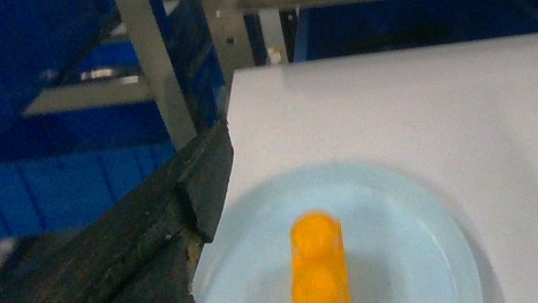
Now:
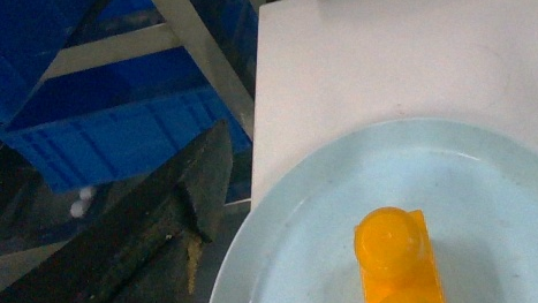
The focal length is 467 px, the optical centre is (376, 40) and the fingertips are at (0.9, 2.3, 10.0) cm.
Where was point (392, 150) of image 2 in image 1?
[325, 187]
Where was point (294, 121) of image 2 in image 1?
[251, 162]
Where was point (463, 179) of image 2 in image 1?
[374, 210]
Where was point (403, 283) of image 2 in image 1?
[321, 261]
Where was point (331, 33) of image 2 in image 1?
[290, 98]
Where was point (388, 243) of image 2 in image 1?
[314, 233]
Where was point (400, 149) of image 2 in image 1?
[331, 187]
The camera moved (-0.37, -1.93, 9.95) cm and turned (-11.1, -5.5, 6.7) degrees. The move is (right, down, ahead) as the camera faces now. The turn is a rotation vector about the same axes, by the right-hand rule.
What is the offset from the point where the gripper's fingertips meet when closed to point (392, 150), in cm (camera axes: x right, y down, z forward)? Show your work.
Match in image 1: (325, 187)
Lens distortion: small
With the camera's turn undone = (325, 187) rotated by (11.1, 5.5, -6.7) degrees = (383, 94)
Shift in y = 94 − 150 = -56 px
Pixels from centre = 94 − 40 = 54 px
Depth = (focal length × move down − pixels from centre × move ahead) ÷ shift = (467 × (-1.93) − 54 × 9.95) ÷ (-56) = (-901.31 − 537.3) ÷ (-56) = -1438.61 ÷ (-56) = 25.7 cm
Right of the camera = (x − centre x) × depth ÷ focal length = (392 − 376) × 25.7 ÷ 467 = 0.9 cm
Down from the camera = (y − centre y) × depth ÷ focal length = (150 − 40) × 25.7 ÷ 467 = 6.1 cm
Offset = (right, down, depth) − fingertips = (0.9, 6.1, 25.7) − (0.9, 2.3, 10.0) = (0.0, 3.8, 15.7) cm
Between the fingers? no
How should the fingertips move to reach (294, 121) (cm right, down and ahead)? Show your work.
Match in image 1: (251, 162)
Lens distortion: small
With the camera's turn undone = (251, 162) rotated by (11.1, 5.5, -6.7) degrees = (310, 78)
Shift in y = 78 − 121 = -43 px
Pixels from centre = 78 − 40 = 38 px
Depth = (focal length × move down − pixels from centre × move ahead) ÷ shift = (467 × (-1.93) − 38 × 9.95) ÷ (-43) = (-901.31 − 378.1) ÷ (-43) = -1279.41 ÷ (-43) = 29.8 cm
Right of the camera = (x − centre x) × depth ÷ focal length = (294 − 376) × 29.8 ÷ 467 = -5.2 cm
Down from the camera = (y − centre y) × depth ÷ focal length = (121 − 40) × 29.8 ÷ 467 = 5.2 cm
Offset = (right, down, depth) − fingertips = (-5.2, 5.2, 29.8) − (0.9, 2.3, 10.0) = (-6.1, 2.9, 19.8) cm
Between the fingers? no
